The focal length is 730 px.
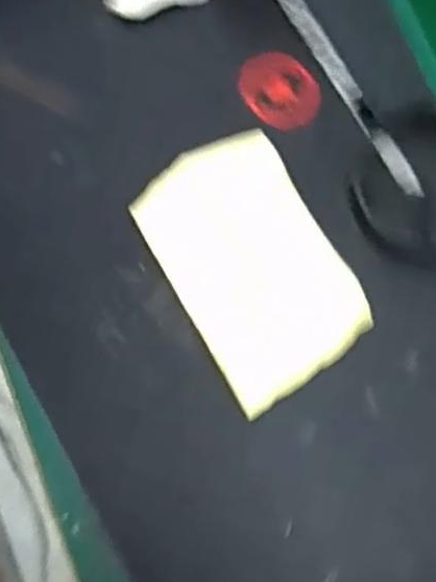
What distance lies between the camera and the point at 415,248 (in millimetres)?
458

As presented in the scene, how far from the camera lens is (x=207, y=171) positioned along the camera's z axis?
1.606 feet

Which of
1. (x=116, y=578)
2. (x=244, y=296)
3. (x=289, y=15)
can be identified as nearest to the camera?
(x=116, y=578)

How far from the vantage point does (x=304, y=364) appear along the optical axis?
0.45 meters

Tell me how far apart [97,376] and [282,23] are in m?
0.29

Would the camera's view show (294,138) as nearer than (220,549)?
No

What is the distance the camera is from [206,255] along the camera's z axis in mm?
477

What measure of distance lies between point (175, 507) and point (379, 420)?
13.5 centimetres

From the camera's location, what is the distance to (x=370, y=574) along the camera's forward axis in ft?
1.34

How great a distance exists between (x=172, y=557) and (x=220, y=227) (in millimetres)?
210

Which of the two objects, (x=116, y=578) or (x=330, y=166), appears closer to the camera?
(x=116, y=578)

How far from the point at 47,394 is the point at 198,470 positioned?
4.17 inches

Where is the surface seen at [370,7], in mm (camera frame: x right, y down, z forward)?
(111, -203, 539)

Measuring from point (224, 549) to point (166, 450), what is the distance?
0.229ft

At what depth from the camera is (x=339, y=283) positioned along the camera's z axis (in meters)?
0.47

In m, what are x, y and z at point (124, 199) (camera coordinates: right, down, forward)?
(-0.062, -0.060, 0.501)

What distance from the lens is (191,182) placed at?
48.8cm

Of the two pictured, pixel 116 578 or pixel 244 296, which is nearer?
pixel 116 578

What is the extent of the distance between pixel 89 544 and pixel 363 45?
388 millimetres

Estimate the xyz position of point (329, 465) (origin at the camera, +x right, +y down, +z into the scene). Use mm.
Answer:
(68, 106, 432)

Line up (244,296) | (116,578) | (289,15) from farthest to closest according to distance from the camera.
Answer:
(289,15) > (244,296) > (116,578)

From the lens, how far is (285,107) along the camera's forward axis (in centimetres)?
51.6

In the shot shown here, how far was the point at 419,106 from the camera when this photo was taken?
50.4cm
